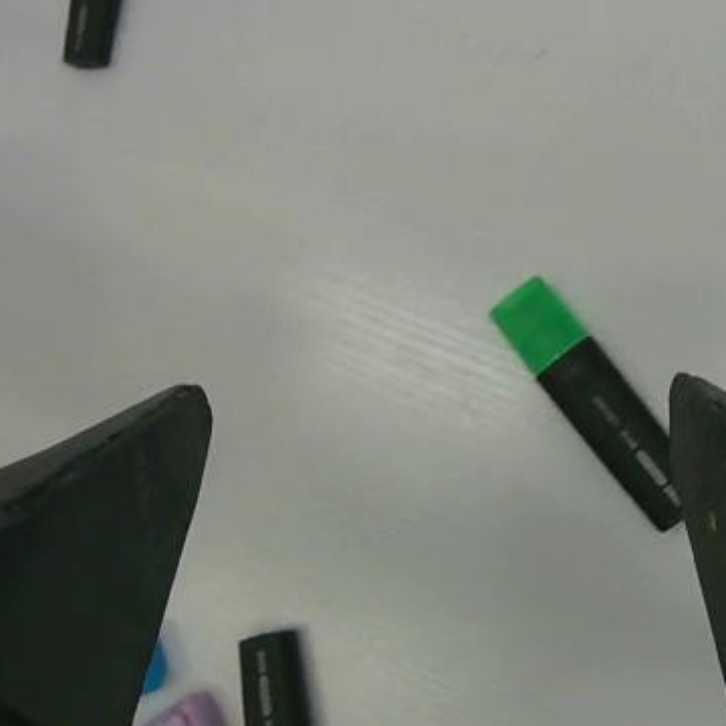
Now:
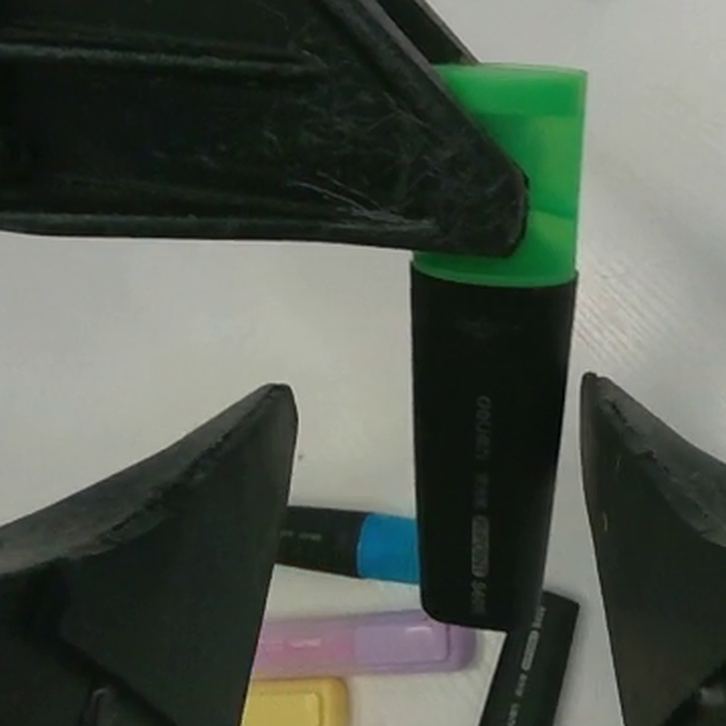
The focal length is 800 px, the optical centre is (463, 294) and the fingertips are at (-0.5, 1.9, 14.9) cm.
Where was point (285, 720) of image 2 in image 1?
out of view
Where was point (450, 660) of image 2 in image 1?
out of view
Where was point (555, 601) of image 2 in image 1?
[270, 641]
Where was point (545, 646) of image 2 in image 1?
[278, 687]
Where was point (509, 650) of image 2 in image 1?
[248, 705]
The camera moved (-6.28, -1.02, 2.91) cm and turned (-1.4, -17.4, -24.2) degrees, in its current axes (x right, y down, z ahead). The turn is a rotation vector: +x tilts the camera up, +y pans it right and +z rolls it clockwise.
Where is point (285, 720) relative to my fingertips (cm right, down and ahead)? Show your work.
Match in image 1: out of view, so can't triangulate
Depth by eye ≈ 32.1 cm
Right of the camera ≈ -7.2 cm
Down from the camera ≈ 17.3 cm
Offset = (right, down, depth) - fingertips = (-7.2, 17.3, 32.1) - (-0.5, 1.9, 14.9) = (-6.7, 15.4, 17.2) cm
Is that point where the fingertips would close? no
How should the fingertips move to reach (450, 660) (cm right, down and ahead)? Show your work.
Match in image 1: out of view, so can't triangulate
Depth by eye ≈ 30.5 cm
Right of the camera = (x - centre x) * depth / focal length = (450 - 463) * 30.5 / 800 = -0.5 cm
Down from the camera = (y - centre y) * depth / focal length = (660 - 294) * 30.5 / 800 = 14.0 cm
Offset = (right, down, depth) - fingertips = (-0.5, 14.0, 30.5) - (-0.5, 1.9, 14.9) = (0.0, 12.1, 15.6) cm
Is that point where the fingertips would close? no
